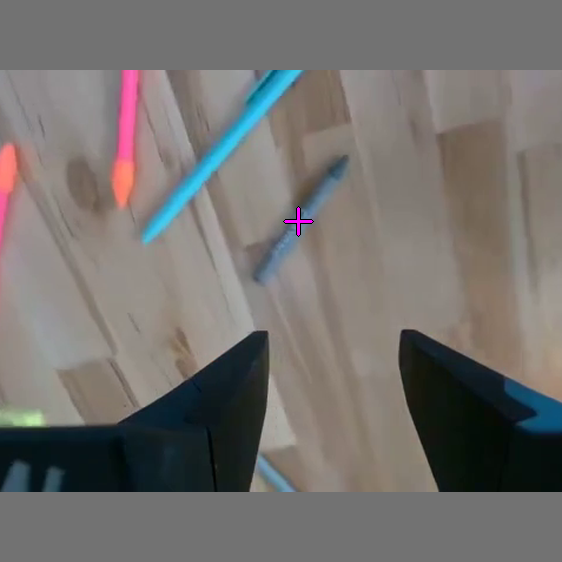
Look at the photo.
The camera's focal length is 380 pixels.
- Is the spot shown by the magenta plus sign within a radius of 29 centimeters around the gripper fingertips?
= Yes.
